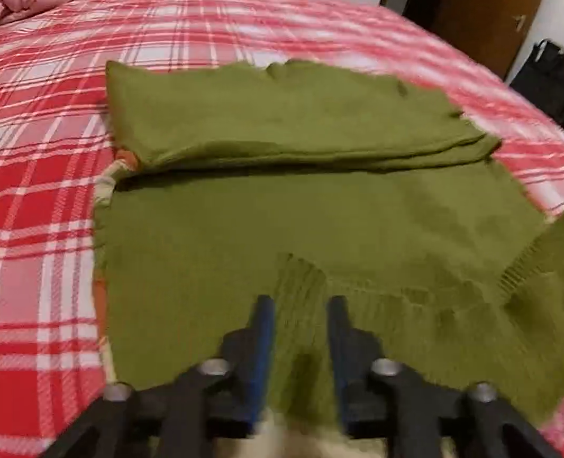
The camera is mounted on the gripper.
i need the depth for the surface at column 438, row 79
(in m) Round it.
~0.54 m
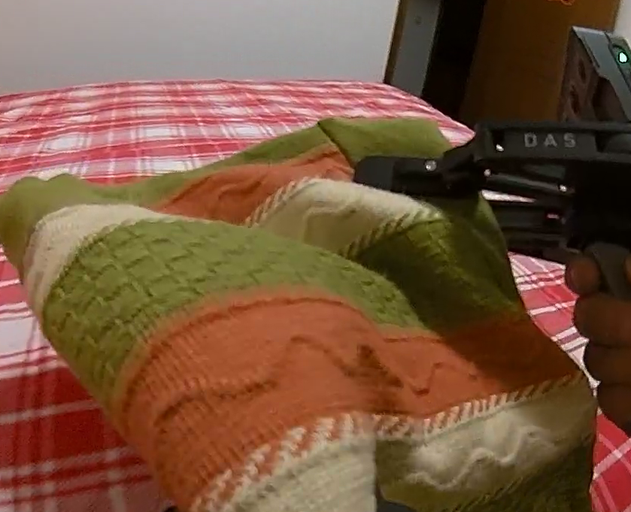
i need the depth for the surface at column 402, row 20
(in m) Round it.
~2.43 m
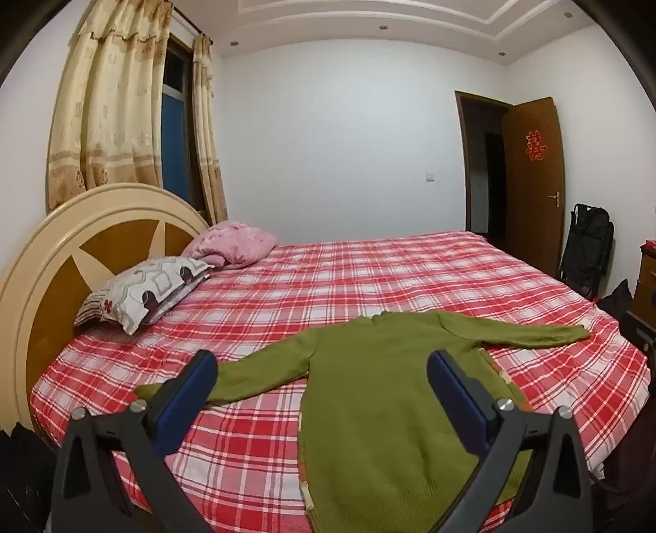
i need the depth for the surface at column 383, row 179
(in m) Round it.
~2.25 m
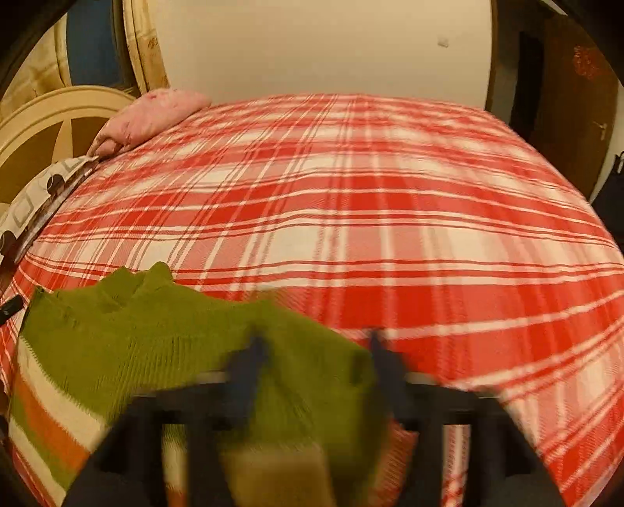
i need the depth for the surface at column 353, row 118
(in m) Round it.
~0.49 m
